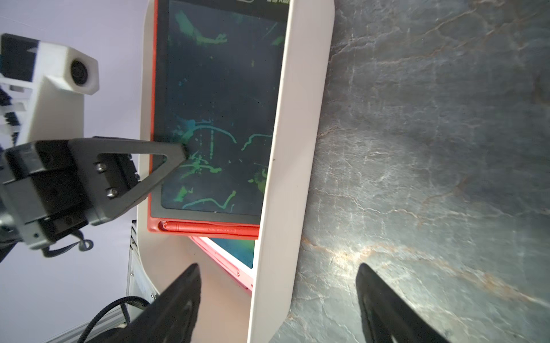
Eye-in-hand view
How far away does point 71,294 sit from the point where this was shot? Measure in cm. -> Close to 50.0 centimetres.
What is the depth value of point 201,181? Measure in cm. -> 17.9 centimetres from the camera.
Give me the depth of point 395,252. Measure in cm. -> Looks like 15.2 centimetres.
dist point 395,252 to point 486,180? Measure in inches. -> Close to 2.9 inches.
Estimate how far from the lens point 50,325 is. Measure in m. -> About 0.487 metres.
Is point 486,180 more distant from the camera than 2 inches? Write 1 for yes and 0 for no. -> 1
